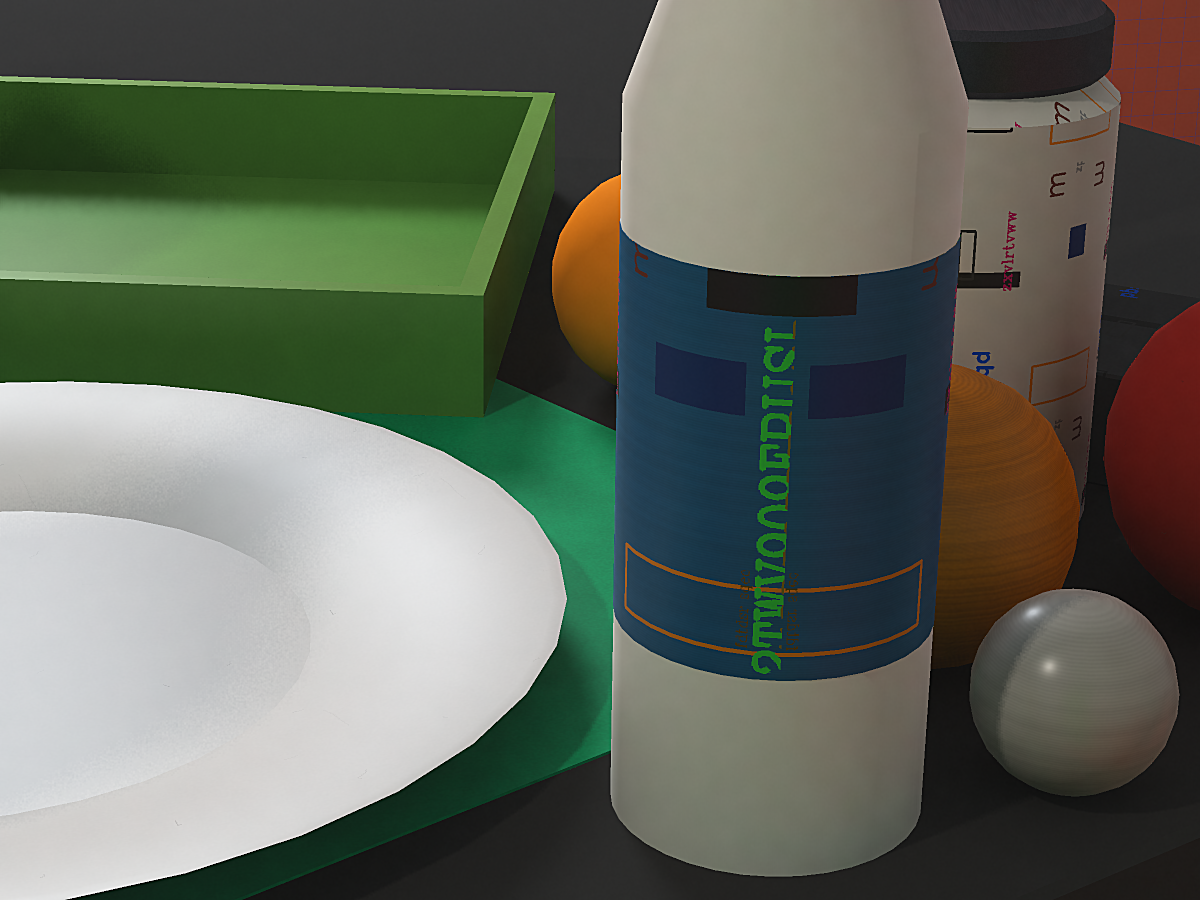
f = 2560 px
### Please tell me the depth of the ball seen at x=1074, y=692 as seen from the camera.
About 476 mm.

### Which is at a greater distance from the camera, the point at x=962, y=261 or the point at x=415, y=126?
The point at x=415, y=126 is further.

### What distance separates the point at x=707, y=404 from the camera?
About 439 mm from the camera.

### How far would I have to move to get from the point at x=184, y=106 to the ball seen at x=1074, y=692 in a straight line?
Straight line: 491 mm.

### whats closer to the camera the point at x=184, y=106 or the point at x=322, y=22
Going with the point at x=184, y=106.

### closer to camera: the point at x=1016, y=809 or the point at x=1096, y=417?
Going with the point at x=1016, y=809.

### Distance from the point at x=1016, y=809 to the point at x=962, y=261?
approx 130 mm

